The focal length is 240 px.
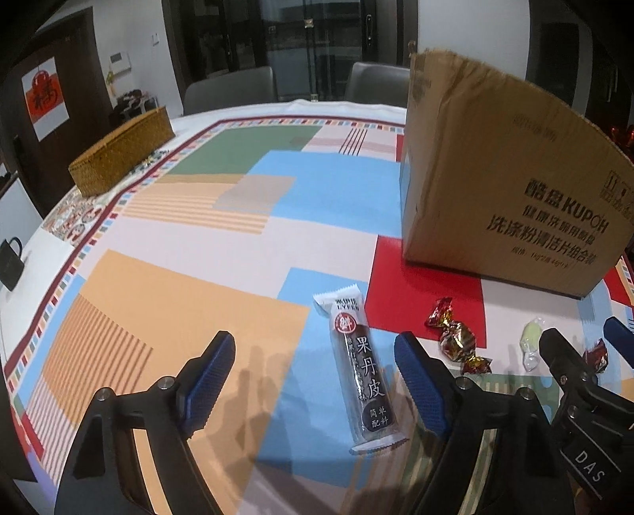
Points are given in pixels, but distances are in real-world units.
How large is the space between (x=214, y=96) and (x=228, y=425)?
2.954 feet

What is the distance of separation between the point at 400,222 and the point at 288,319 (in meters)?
0.137

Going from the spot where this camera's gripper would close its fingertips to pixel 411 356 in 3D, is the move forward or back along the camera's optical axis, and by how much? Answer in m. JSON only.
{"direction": "back", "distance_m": 0.038}

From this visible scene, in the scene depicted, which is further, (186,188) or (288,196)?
(186,188)

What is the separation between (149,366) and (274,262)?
0.132 metres

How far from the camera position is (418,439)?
107mm

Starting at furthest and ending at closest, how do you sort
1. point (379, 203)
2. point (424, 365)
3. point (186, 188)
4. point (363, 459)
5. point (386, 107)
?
point (386, 107)
point (186, 188)
point (379, 203)
point (363, 459)
point (424, 365)

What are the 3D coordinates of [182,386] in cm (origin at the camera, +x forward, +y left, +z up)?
(6.8, 4.5, -4.1)

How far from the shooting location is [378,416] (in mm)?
107

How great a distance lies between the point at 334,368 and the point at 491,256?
14.0 cm

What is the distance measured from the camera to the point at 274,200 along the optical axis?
24.8cm

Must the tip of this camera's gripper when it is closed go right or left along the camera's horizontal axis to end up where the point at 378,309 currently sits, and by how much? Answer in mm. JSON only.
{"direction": "right", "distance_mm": 45}

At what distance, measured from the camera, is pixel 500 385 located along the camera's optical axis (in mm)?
117

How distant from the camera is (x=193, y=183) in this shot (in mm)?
293

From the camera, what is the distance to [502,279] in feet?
0.530

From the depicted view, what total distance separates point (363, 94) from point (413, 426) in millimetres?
886

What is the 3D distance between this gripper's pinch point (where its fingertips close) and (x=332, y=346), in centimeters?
2.7

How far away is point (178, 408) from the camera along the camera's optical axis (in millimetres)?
61

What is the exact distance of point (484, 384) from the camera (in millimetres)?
121

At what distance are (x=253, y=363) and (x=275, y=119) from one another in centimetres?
49.5

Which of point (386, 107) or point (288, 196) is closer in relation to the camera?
point (288, 196)

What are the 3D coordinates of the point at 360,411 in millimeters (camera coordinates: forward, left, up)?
(110, -24, -74)

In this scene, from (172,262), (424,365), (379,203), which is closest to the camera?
(424,365)

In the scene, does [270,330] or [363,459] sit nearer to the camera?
[363,459]

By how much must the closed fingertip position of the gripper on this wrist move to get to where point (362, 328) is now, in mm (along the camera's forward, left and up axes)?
(10, -29, 0)

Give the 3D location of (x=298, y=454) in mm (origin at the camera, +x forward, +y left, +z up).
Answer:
(109, 9, -104)

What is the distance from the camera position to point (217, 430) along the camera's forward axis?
0.384 ft
